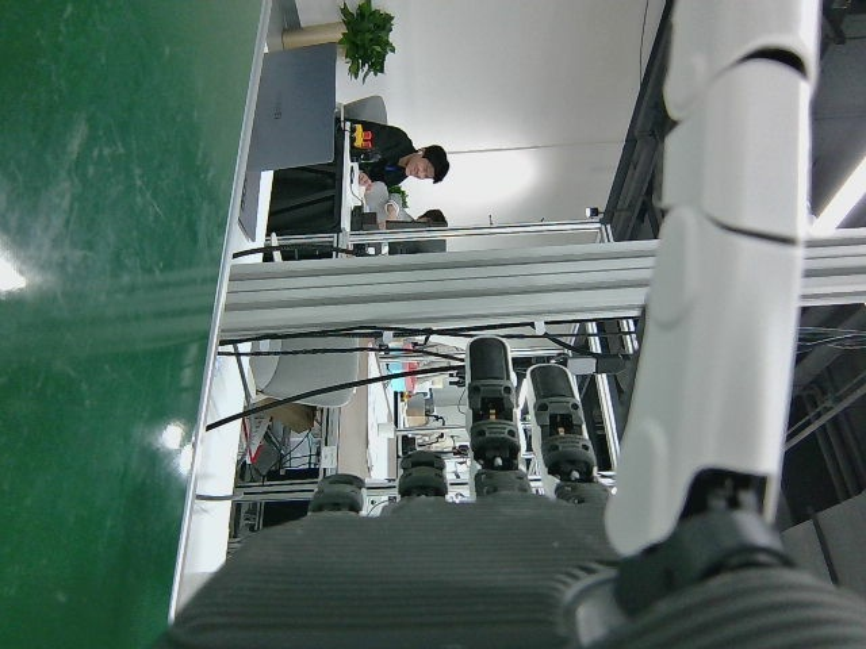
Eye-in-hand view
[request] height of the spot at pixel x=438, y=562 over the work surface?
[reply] ~12.7 centimetres
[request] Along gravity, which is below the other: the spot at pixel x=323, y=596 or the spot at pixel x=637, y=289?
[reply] The spot at pixel x=323, y=596
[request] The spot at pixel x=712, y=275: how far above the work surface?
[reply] ~16.1 centimetres
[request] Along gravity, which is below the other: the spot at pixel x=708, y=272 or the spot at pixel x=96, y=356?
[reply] The spot at pixel x=96, y=356
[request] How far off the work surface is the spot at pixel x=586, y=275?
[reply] ~26.0 centimetres
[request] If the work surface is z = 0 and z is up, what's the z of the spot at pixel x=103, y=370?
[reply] ~0.0 centimetres
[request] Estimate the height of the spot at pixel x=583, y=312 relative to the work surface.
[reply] ~25.7 centimetres
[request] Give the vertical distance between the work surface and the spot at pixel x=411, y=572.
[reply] ~12.4 centimetres
